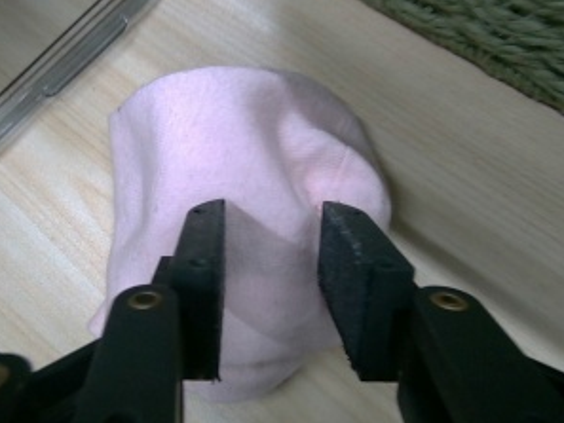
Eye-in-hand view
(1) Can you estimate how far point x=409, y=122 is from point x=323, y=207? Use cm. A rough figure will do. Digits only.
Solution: 6
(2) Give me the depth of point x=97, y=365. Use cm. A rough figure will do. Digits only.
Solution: 5
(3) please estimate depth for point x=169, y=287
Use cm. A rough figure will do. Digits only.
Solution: 7
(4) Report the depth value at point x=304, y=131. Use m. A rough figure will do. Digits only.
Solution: 0.10
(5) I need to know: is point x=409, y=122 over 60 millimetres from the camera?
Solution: Yes.
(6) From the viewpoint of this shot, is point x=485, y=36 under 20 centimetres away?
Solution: Yes.
